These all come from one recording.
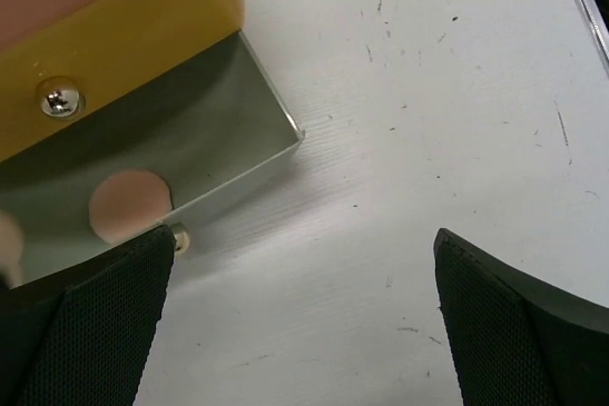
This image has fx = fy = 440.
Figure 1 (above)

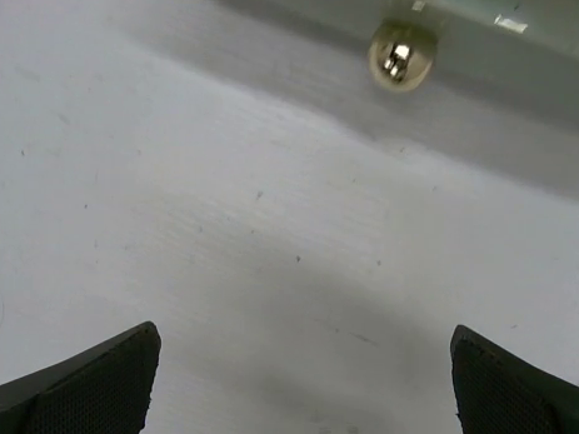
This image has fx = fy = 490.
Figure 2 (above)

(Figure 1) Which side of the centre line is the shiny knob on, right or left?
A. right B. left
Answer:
B
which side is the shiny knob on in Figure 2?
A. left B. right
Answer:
B
